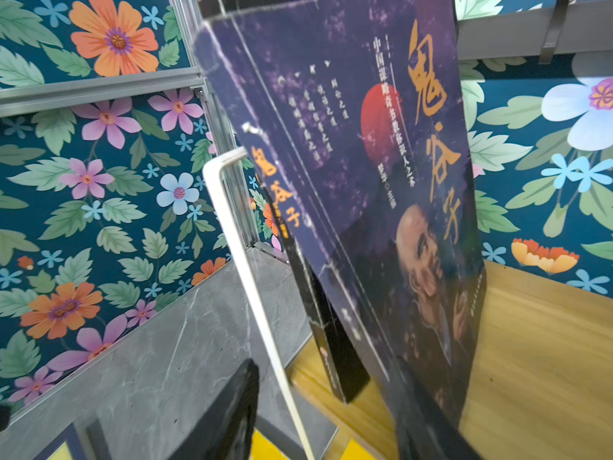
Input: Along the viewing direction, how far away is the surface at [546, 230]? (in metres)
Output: 0.284m
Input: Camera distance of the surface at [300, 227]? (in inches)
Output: 3.6in
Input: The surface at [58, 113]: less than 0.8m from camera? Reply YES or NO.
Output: YES
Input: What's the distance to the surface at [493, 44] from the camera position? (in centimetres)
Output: 21.5cm
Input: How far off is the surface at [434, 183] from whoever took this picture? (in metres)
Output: 0.154m
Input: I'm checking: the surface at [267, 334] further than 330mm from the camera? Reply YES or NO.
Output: NO
